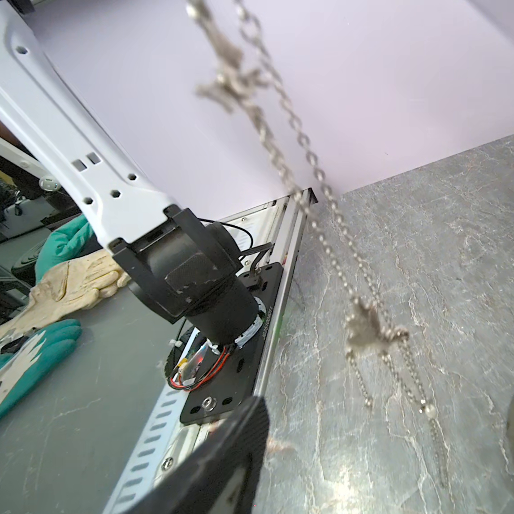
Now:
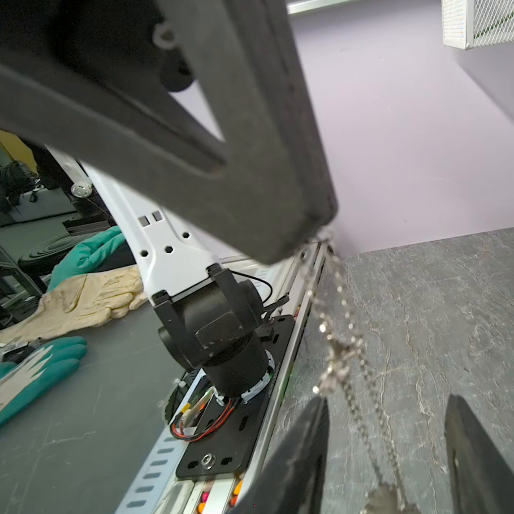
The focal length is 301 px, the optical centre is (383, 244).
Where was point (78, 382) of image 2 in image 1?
[77, 360]
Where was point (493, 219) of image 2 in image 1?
[478, 136]
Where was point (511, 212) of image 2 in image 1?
[496, 124]
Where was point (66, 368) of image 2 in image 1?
[62, 349]
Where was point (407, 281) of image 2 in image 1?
[393, 210]
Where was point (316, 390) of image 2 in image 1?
[309, 324]
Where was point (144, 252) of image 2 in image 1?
[88, 200]
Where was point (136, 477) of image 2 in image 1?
[144, 430]
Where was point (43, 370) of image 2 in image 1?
[40, 354]
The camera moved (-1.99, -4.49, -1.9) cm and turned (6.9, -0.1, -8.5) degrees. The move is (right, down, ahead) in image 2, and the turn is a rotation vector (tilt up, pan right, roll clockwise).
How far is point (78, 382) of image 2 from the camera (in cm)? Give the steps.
In image 1: (77, 360)
Lens distortion: small, but non-square pixels can throw off triangulation
Estimated depth ≈ 42.5 cm
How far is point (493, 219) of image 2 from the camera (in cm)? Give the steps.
In image 1: (478, 136)
Lens distortion: small, but non-square pixels can throw off triangulation
Estimated depth ≈ 60.0 cm
